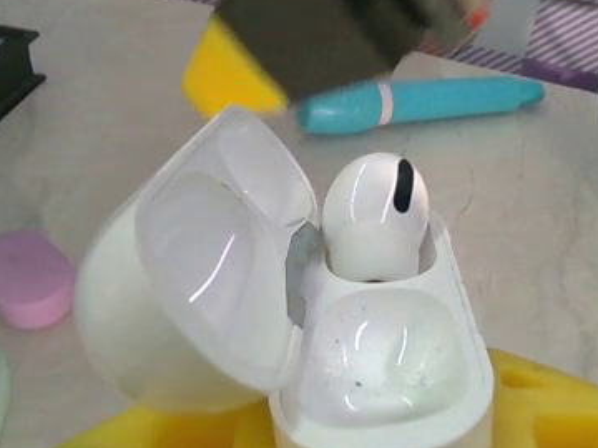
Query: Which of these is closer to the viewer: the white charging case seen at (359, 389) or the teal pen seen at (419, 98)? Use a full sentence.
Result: Of the two, the white charging case seen at (359, 389) and the teal pen seen at (419, 98), the one nearest the camera is the white charging case.
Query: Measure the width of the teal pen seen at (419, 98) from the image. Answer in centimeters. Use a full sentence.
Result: A grasp on the teal pen seen at (419, 98) requires a jaw opening of about 3.3 centimeters.
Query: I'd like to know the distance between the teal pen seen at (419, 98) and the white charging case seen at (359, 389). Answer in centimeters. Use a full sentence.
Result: A straight line from the teal pen seen at (419, 98) to the white charging case seen at (359, 389) would be 48.3 centimeters long.
